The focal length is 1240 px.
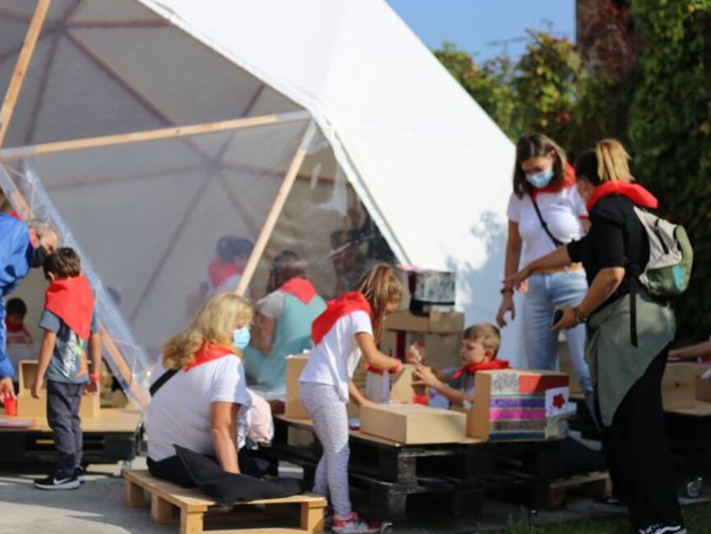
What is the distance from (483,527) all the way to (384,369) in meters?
0.93

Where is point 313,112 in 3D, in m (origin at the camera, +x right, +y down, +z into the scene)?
(-0.30, -1.12, 8.96)

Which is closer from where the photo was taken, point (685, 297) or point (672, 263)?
point (672, 263)

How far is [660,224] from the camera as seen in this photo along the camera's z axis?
20.0 feet

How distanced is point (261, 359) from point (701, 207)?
532cm

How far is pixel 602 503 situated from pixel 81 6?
18.9 ft

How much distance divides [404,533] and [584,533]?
854 millimetres

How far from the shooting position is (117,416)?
8.01 metres

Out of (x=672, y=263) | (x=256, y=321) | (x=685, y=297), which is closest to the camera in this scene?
(x=672, y=263)

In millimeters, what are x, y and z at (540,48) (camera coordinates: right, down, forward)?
(2421, -2856, 16345)

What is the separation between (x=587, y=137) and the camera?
13878 mm

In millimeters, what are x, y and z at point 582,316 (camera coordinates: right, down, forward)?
(1098, 239, 6072)

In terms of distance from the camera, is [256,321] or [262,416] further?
[256,321]

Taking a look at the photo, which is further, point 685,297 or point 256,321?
point 685,297

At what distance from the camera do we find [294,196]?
8.99m

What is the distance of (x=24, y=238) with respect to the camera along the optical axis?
23.2 feet

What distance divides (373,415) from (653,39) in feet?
25.3

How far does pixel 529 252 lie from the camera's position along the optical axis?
7370 mm

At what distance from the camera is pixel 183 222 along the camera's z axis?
8.98m

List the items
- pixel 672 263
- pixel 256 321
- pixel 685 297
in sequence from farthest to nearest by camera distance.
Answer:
pixel 685 297 → pixel 256 321 → pixel 672 263

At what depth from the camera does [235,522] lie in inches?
237

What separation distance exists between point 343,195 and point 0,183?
2.46 metres

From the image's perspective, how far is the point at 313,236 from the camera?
354 inches
